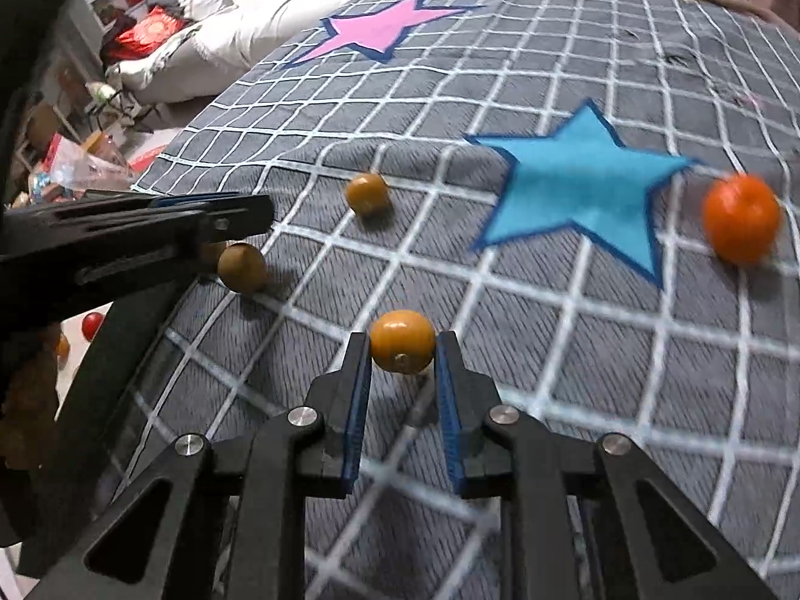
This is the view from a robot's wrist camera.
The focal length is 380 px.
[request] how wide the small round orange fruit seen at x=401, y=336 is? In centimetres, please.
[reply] Roughly 2.1 centimetres.
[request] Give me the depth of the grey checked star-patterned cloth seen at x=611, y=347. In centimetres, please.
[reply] Its depth is about 11.8 centimetres.
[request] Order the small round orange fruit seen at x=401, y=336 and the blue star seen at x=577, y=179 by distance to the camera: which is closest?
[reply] I'd say the small round orange fruit.
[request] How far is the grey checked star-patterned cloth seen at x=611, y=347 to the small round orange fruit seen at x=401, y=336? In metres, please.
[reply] It's about 0.077 metres.
